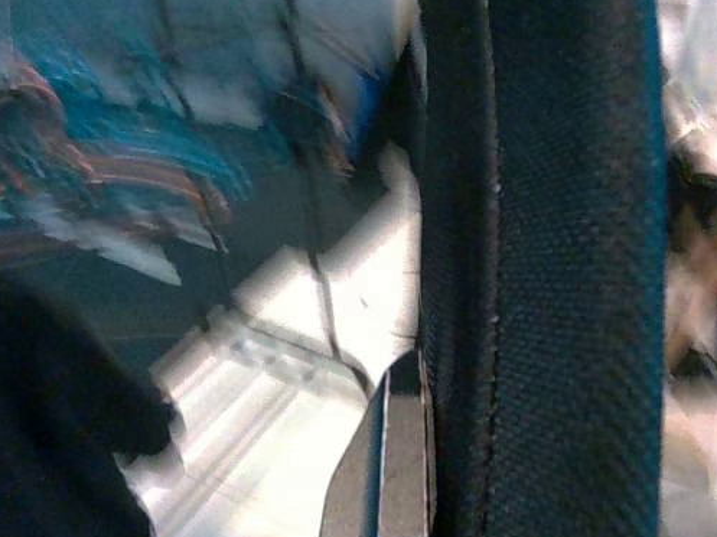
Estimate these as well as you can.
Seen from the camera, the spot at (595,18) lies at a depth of 2.5 in.
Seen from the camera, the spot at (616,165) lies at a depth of 2.4 in.
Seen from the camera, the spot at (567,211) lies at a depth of 2.5 in.
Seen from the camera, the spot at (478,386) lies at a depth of 2.6 in.
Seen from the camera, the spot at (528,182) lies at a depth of 2.6 in.
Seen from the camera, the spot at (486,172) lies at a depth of 2.8 in.
